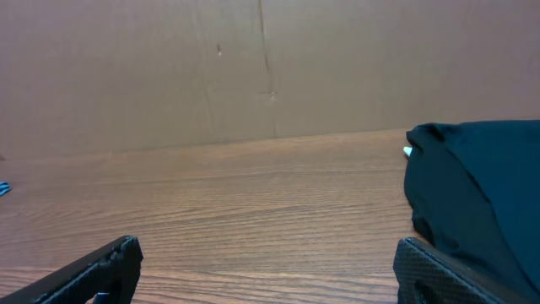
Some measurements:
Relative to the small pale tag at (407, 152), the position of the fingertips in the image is lower.
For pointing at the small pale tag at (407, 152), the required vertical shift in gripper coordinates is down.
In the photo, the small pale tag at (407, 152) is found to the right of the gripper.
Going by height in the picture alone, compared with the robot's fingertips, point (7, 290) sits lower.
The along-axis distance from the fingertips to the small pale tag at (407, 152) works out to 35.6 cm.
